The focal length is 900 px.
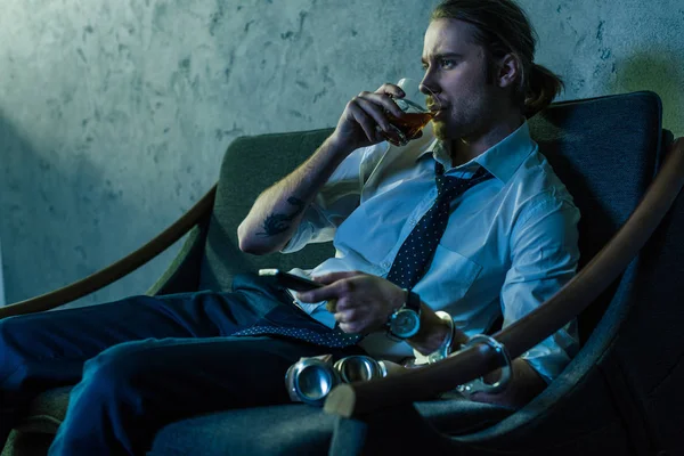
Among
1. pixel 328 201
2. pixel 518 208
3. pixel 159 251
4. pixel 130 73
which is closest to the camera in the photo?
pixel 518 208

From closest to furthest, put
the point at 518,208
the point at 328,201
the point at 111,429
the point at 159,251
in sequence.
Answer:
the point at 111,429 < the point at 518,208 < the point at 328,201 < the point at 159,251

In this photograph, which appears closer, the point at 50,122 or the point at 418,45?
the point at 418,45

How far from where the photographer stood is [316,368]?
4.20ft

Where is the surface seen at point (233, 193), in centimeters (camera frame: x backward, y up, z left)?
(-228, 9, 28)

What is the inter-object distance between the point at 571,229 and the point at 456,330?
11.9 inches

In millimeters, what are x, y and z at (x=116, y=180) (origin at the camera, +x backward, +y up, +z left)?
(-3248, 171, 815)

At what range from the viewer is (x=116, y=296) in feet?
10.8

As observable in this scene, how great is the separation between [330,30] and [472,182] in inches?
36.9

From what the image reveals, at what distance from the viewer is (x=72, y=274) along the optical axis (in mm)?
3471

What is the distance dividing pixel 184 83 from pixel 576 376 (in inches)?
76.5

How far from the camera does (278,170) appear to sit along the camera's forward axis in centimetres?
219

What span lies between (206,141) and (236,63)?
290 millimetres

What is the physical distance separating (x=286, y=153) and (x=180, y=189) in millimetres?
902

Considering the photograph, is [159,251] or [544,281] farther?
[159,251]

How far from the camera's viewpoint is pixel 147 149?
123 inches

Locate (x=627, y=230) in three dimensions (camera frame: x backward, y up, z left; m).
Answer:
(-1.40, 0.00, -0.44)

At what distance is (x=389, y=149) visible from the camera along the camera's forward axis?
185 centimetres

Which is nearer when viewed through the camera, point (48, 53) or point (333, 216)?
point (333, 216)

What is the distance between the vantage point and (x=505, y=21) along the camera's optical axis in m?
1.73

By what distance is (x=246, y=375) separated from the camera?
54.9 inches

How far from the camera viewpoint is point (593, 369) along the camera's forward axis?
1.36 m

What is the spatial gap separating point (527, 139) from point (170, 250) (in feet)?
5.46
